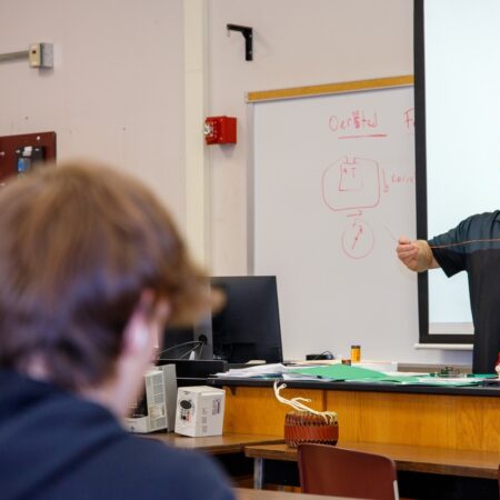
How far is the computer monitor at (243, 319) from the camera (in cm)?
452.0
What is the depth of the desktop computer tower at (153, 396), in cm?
395.5
